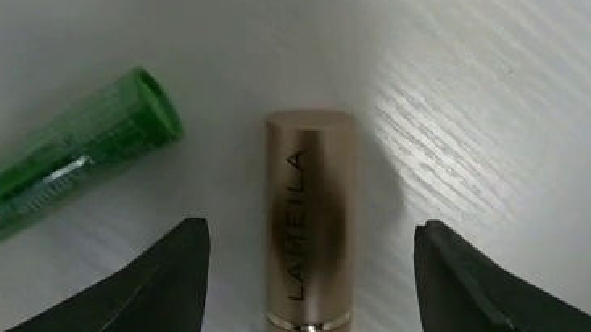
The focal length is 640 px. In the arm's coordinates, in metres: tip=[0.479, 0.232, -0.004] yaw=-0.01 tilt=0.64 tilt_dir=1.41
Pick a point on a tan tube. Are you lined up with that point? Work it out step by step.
Tan tube: pixel (313, 142)
Going straight down, the gripper lands at: (310, 230)
Offset right in the picture ≈ 0.000 m
Offset up in the picture ≈ 0.023 m
Picture right, in the arm's axes = (cos(yaw), sin(yaw)) = (cos(-0.01), sin(-0.01)) = (1.000, -0.010)
Picture up, in the arm's axes = (-sin(yaw), cos(yaw)) = (0.010, 1.000)
Move = offset right · picture right + offset up · picture up = 0.000 · (1.000, -0.010) + 0.023 · (0.010, 1.000) = (0.000, 0.023) m
New position = tip + move = (0.479, 0.232) + (0.000, 0.023) = (0.479, 0.255) m
Length of the move = √(0.000² + 0.023²) = 0.023 m
Lined up (within 0.02 m)? 0.023 ≥ 0.02, so no
